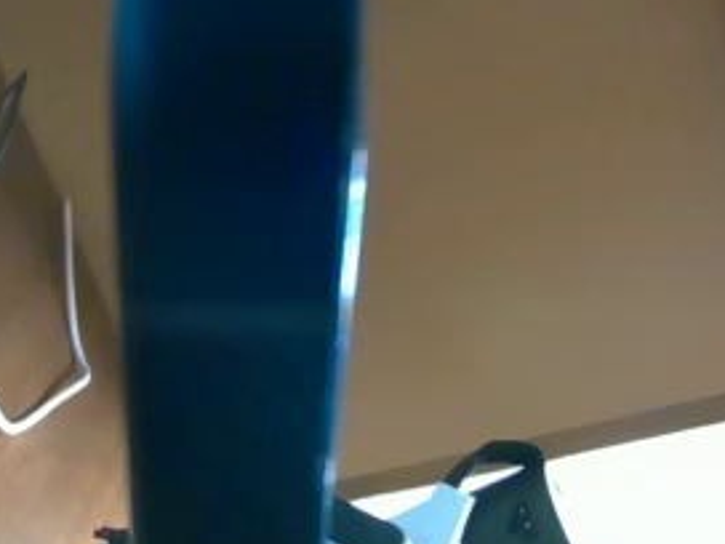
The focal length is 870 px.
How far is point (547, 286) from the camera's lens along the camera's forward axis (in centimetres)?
100.6

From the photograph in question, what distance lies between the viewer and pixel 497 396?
103.9 centimetres

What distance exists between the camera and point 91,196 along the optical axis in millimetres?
995

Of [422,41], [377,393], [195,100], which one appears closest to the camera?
[195,100]

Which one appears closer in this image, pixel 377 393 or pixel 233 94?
pixel 233 94

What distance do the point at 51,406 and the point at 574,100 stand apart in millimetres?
626

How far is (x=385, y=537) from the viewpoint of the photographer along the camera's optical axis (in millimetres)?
224

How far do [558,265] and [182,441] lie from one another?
97.6 cm

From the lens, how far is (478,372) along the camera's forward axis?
1031mm

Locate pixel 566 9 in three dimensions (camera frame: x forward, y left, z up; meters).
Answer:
(0.937, -0.206, 0.272)

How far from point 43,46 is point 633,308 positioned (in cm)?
72.5

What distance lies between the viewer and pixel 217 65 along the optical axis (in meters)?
0.044

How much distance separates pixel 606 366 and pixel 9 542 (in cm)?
67.7

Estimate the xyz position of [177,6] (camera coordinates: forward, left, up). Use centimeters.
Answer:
(4.4, 1.0, 1.4)

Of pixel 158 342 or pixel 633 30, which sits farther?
pixel 633 30

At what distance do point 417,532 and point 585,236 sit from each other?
0.798 metres

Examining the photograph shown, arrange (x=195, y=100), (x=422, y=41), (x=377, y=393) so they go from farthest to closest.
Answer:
(x=377, y=393) > (x=422, y=41) > (x=195, y=100)

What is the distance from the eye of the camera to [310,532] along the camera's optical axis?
2.23 inches

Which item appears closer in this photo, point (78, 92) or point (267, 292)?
point (267, 292)

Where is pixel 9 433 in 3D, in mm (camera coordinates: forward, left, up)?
(710, 305, -139)

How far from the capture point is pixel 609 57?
0.950 m

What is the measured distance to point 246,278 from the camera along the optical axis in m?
0.048
